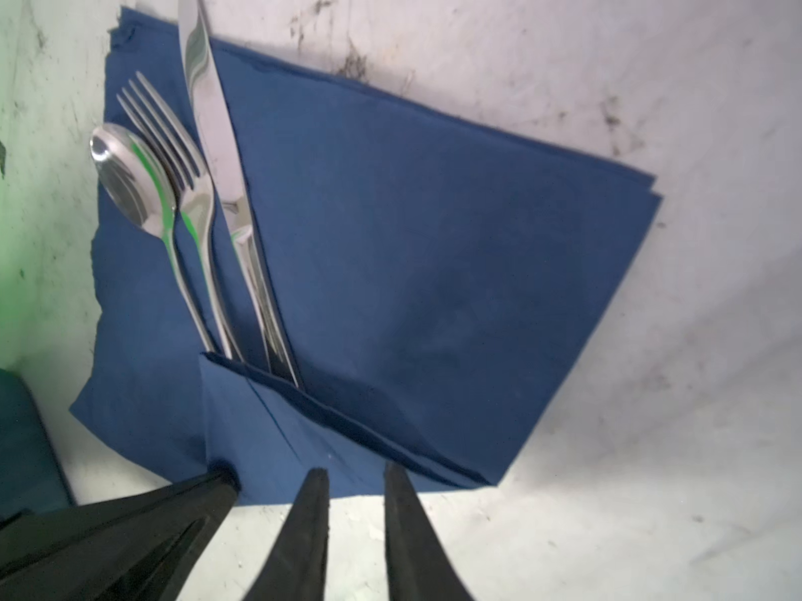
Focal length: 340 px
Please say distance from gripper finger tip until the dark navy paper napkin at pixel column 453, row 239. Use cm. 7.1 cm
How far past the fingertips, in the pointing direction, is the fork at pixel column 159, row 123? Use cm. 9.0 cm
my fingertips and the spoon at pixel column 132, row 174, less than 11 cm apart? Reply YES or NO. NO
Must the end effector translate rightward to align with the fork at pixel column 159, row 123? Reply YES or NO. NO
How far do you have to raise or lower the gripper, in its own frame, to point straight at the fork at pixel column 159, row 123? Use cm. up by 8.3 cm
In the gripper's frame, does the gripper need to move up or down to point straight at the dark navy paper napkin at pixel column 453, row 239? up
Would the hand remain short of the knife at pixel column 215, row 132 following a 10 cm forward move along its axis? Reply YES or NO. NO
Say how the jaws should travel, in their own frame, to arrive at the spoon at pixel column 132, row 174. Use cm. left by 8.8 cm, then up by 6.6 cm, then forward by 8.3 cm
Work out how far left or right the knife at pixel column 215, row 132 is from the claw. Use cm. left by 5.1 cm
